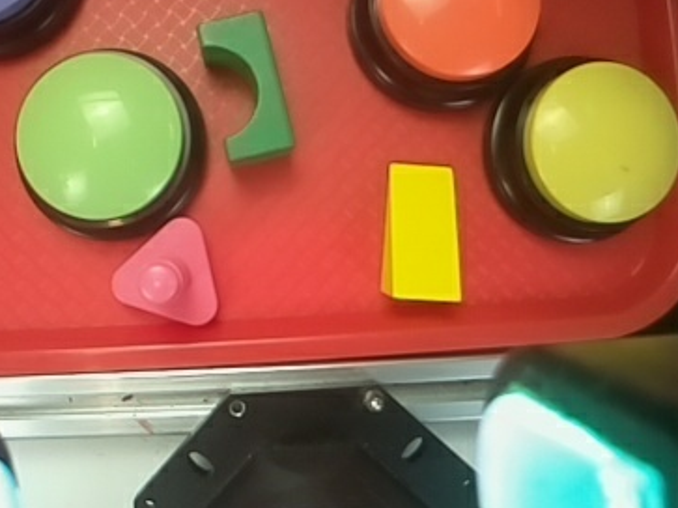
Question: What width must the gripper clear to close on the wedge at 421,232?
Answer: 34 mm

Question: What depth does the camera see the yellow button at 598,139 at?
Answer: 255 mm

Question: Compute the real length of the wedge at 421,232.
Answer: 62 mm

